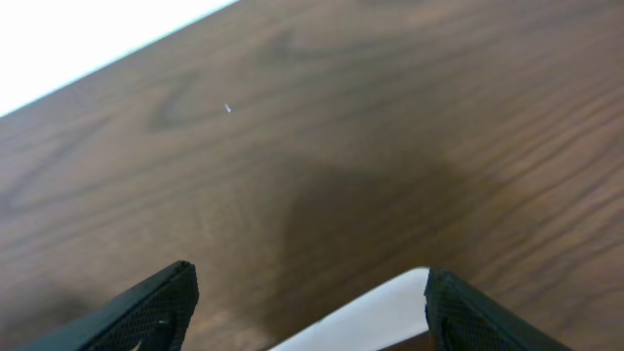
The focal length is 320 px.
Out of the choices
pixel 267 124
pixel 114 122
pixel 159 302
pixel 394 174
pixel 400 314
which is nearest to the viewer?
pixel 159 302

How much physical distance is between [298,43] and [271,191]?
109 millimetres

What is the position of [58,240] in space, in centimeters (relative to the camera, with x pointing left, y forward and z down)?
(15.9, 19.9, 4.2)

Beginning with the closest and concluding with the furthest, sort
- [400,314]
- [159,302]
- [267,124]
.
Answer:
[159,302] → [400,314] → [267,124]

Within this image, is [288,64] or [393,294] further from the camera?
[288,64]

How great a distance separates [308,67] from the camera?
8.02 inches

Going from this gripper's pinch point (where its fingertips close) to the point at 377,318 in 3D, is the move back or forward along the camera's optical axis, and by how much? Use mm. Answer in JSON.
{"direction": "forward", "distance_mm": 37}

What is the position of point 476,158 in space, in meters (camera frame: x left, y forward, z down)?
(-0.080, 0.150, -0.007)

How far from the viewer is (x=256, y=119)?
0.197 m

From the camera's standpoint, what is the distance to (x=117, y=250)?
0.183 m

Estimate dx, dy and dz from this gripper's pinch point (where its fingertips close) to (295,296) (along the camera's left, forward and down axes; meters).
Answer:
(0.006, 0.050, 0.022)

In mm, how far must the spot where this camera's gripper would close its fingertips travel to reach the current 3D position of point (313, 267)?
55

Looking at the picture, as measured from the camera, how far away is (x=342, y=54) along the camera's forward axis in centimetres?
20.1

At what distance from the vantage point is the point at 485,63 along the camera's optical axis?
171mm

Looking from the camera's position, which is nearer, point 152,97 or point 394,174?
point 394,174

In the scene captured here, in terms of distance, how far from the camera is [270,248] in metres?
0.158

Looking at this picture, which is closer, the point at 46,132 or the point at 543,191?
the point at 543,191

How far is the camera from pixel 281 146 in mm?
183

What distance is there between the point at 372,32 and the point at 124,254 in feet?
0.664

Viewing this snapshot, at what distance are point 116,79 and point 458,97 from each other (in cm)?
25.5

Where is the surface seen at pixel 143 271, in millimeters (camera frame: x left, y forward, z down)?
(91, 172, 54)

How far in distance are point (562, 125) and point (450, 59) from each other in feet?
0.212

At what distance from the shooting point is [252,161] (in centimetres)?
18.4

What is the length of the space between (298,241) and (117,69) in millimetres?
221

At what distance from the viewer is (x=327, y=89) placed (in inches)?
7.57

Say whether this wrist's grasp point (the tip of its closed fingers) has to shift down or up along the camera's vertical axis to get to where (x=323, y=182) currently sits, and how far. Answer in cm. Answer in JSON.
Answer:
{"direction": "up", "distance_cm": 3.0}

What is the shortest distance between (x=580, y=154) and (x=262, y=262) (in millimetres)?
153
